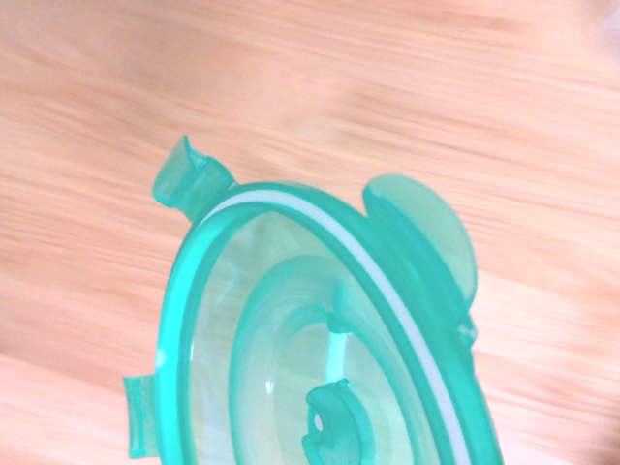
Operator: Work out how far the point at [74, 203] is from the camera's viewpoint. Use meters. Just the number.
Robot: 0.340
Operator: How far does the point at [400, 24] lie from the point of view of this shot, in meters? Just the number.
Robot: 0.324
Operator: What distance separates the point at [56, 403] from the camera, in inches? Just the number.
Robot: 13.4
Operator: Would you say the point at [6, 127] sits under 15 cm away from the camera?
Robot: Nope
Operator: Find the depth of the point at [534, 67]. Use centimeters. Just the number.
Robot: 31.9
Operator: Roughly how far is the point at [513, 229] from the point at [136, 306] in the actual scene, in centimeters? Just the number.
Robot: 21.7
